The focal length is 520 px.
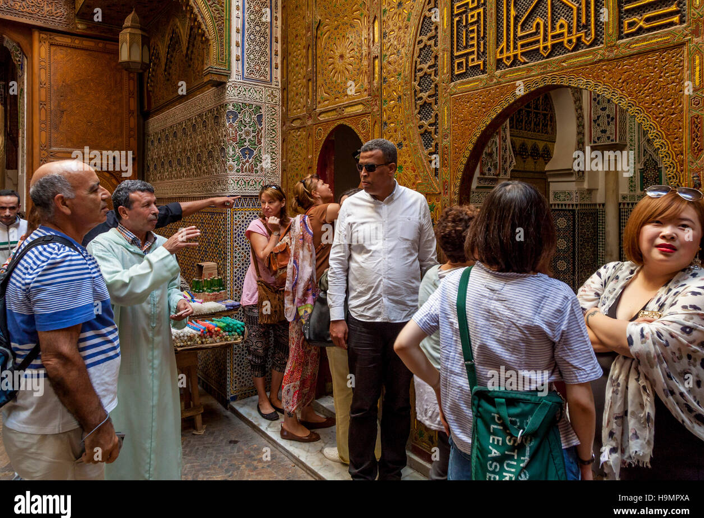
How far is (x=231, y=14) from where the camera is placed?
4881 millimetres

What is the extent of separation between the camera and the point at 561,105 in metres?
6.29

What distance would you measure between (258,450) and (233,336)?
101 centimetres

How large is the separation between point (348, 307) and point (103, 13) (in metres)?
5.40

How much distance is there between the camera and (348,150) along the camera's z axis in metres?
6.96

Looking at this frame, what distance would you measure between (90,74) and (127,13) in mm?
873

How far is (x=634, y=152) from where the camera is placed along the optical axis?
628 centimetres

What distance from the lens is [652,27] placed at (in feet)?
7.89

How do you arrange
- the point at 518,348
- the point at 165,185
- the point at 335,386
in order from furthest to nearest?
the point at 165,185 → the point at 335,386 → the point at 518,348

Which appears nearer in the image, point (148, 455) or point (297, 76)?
point (148, 455)

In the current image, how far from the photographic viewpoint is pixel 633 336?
6.05ft

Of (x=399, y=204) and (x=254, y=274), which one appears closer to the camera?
(x=399, y=204)

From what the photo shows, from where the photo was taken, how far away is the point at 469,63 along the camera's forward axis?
10.7 ft

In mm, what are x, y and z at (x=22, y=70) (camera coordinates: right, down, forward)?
(-4057, -2315, 6371)

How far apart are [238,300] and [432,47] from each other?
293 centimetres

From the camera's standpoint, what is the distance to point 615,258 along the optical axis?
638 centimetres

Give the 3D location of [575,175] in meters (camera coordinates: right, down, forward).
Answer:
(2.72, -1.02, 6.30)

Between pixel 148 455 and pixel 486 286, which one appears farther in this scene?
pixel 148 455

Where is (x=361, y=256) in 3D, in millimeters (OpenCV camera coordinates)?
(54, -15, 3084)

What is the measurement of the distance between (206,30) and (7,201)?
283cm

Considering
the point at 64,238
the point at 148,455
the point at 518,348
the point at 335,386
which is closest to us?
the point at 518,348

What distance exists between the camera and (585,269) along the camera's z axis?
6.56 m
